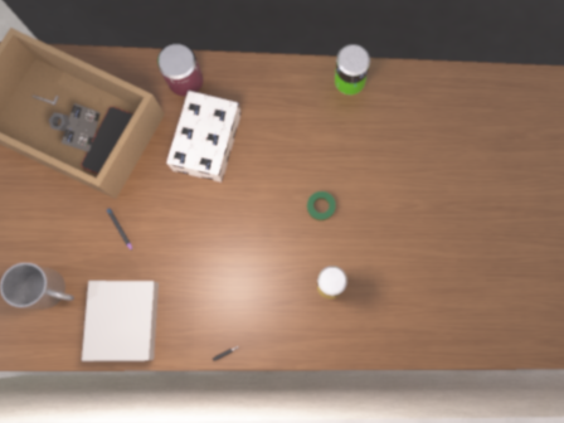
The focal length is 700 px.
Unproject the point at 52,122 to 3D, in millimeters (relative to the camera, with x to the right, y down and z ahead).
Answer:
(-448, -177, 1447)

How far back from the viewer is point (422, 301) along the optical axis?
4.596 ft

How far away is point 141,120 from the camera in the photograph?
4.533ft

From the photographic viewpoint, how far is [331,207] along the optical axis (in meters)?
1.423

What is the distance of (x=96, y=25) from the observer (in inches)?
84.90

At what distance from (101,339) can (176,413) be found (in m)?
0.347

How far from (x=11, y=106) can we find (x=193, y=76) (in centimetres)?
38.2

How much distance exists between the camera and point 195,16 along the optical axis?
6.742ft

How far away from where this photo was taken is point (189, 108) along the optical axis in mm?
1417

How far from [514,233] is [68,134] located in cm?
92.8

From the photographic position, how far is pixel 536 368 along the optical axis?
1.369 m

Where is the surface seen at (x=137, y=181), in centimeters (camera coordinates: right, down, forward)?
(-28.8, -6.1, 146.5)

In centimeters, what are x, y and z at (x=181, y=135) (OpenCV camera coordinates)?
(-19.4, -15.1, 140.8)

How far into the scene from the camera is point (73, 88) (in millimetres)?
1501

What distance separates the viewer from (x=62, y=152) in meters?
1.477
